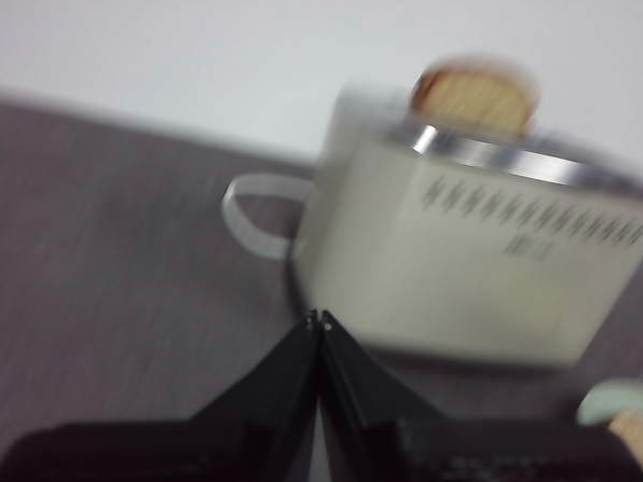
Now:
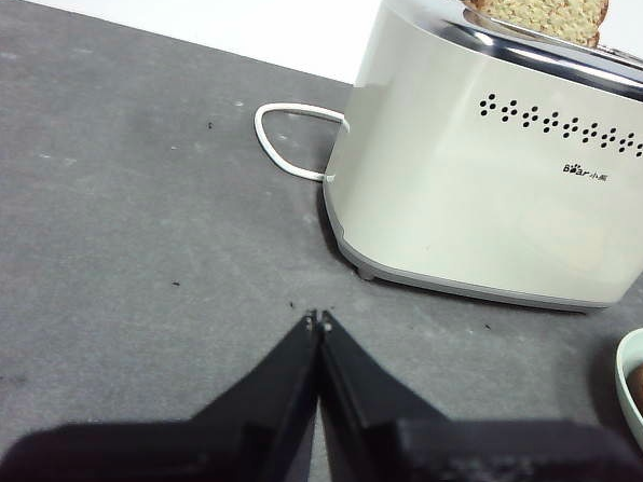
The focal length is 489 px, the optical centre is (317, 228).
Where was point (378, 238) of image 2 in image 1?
[342, 308]
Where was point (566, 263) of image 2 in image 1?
[522, 326]
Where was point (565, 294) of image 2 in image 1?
[524, 356]
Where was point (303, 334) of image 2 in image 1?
on the gripper
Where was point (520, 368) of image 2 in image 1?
hidden
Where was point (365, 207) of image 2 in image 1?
[328, 278]
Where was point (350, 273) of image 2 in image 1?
hidden
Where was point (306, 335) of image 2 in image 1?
on the gripper
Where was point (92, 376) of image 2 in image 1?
hidden
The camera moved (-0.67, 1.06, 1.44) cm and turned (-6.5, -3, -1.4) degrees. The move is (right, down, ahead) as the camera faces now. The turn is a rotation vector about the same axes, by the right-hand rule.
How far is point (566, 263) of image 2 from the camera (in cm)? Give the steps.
In image 1: (522, 326)
Lens distortion: small
Corrected for the turn = (522, 326) rotated by (6.5, 3, 1.4) degrees = (547, 276)
Disparity in x = 547 - 566 = -19 px
Pixels from centre = 547 - 317 = 230 px
Depth = (focal length · move right - pixels from centre · move ahead) / disparity = (489 · (-0.67) - 230 · 1.44) / (-19) = (-327.63 - 331.2) / (-19) = -658.83 / (-19) = 34.7 cm
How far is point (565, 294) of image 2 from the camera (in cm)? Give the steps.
In image 1: (524, 356)
Lens distortion: small
Corrected for the turn = (524, 356) rotated by (6.5, 3, 1.4) degrees = (547, 306)
Disparity in x = 547 - 565 = -18 px
Pixels from centre = 547 - 317 = 230 px
Depth = (focal length · move right - pixels from centre · move ahead) / disparity = (489 · (-0.67) - 230 · 1.44) / (-18) = (-327.63 - 331.2) / (-18) = -658.83 / (-18) = 36.6 cm
